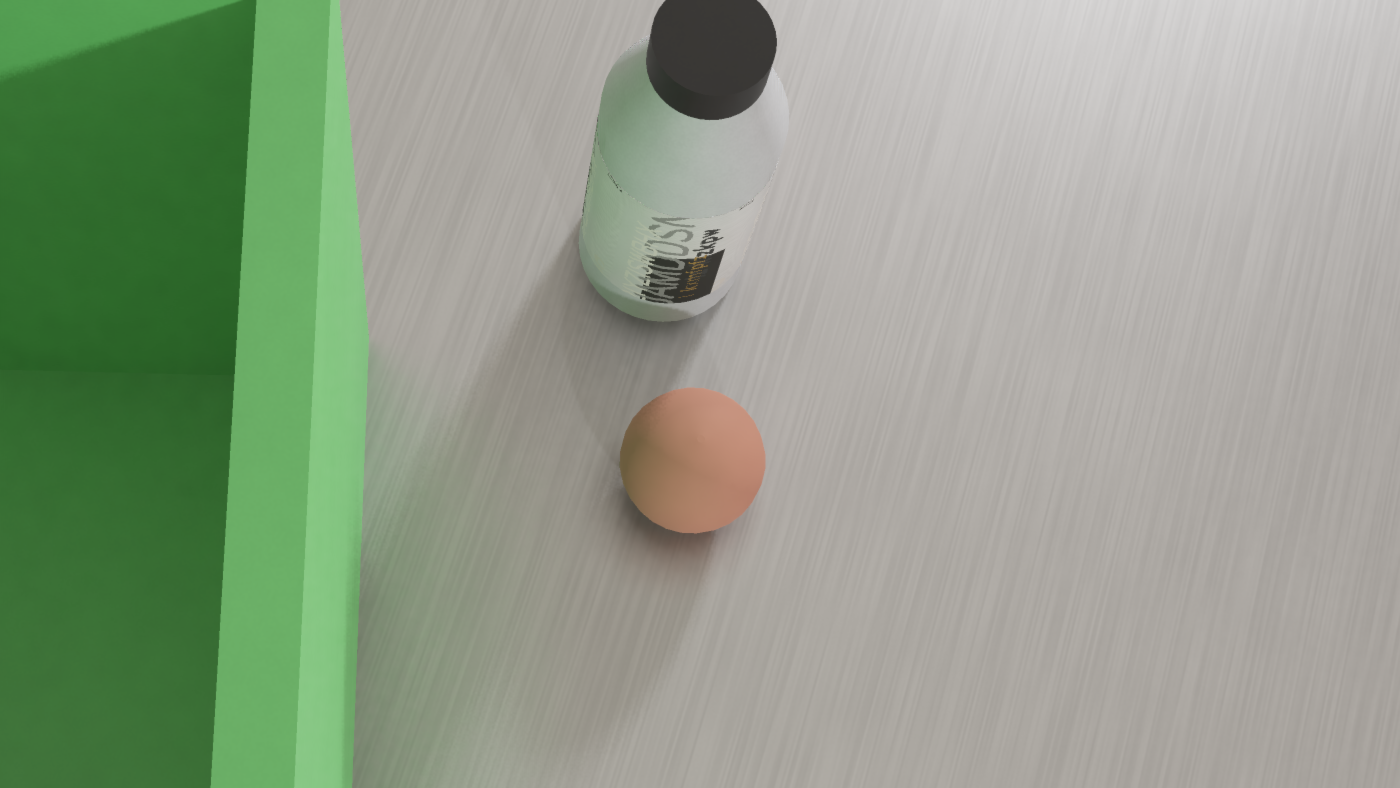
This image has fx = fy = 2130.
**Question:** Give the depth of the spot at pixel [625, 116] relative to the camera. Use centimeters.
**Answer:** 53

**Question:** Is the spot at pixel [375, 307] set back farther from the camera than the bottle located at [683, 158]? True or false?
**Answer:** True

**Question:** Along the viewing direction, how far away is the ball located at [692, 460] in centimeters?
**Answer:** 56

**Question:** please estimate depth for the spot at pixel [365, 511]
Use centimeters.
**Answer:** 59

**Question:** Report the depth value at the spot at pixel [82, 516]. Use centimeters.
**Answer:** 58

**Question:** What's the z-distance of the spot at pixel [93, 703] from the camera in centimeters?
**Answer:** 56

**Question:** distance from camera to the spot at pixel [355, 691] in centimeters?
**Answer:** 57

**Question:** distance camera the spot at pixel [158, 496]
Use centimeters.
**Answer:** 58

